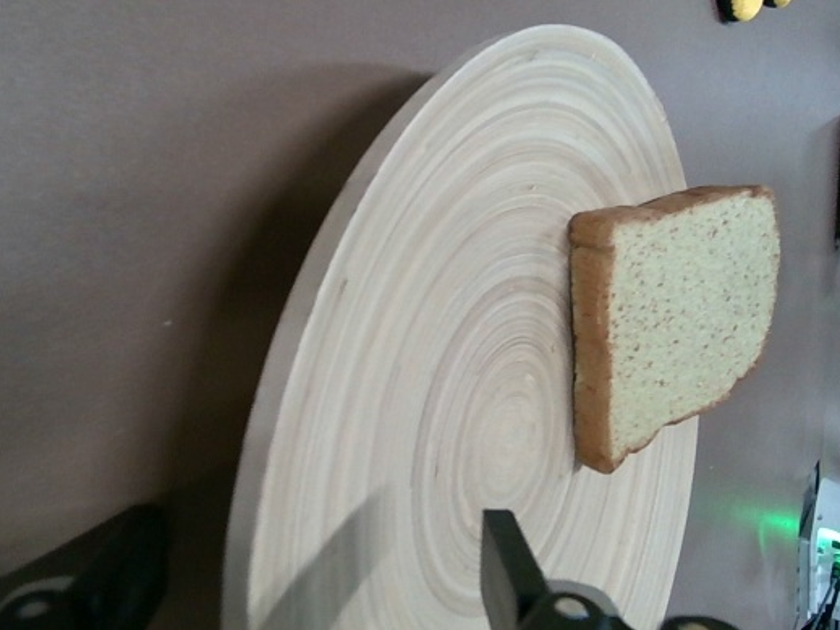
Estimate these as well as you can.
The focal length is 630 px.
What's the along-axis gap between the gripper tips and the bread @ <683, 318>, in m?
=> Approximately 0.123 m.
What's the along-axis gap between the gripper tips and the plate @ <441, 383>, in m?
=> Approximately 0.042 m.
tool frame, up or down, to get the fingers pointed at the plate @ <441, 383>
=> Shift up.
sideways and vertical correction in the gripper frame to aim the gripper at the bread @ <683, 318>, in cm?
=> It's 15.5 cm right and 4.0 cm up.
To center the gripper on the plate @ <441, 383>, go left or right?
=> For the plate @ <441, 383>, it's right.
